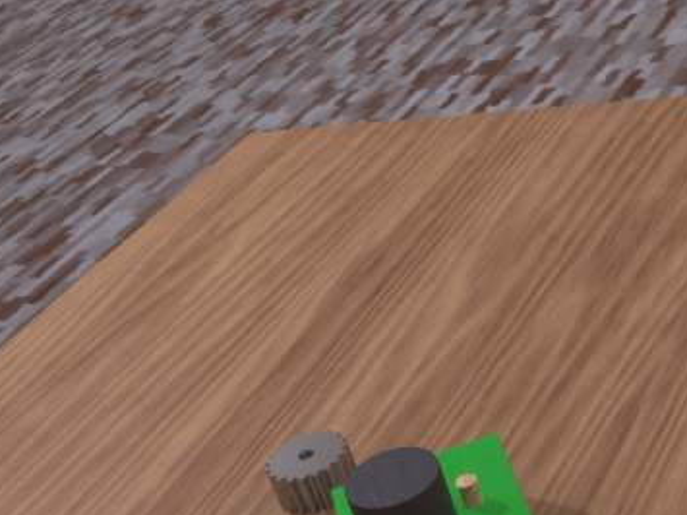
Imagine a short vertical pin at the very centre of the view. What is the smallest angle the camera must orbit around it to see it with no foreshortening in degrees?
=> 24°
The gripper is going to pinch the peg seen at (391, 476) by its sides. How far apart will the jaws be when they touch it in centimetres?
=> 3.4 centimetres
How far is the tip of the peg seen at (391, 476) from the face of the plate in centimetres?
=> 3.4 centimetres
